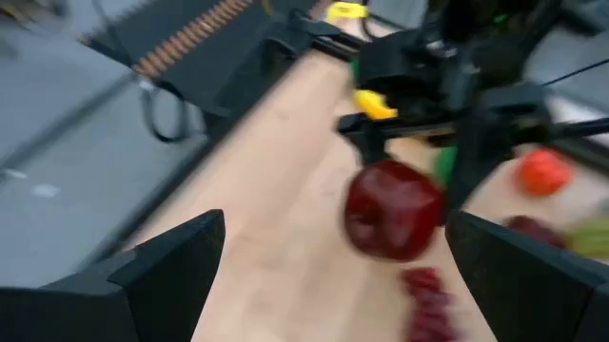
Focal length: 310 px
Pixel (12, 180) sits 1334 millimeters from the camera.
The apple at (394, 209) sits 202 millimeters from the camera.
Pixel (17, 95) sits 1574 millimeters from the camera.
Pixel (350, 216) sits 222 millimeters from the camera.
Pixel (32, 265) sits 1163 millimeters from the camera.
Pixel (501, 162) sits 232 millimeters from the camera.
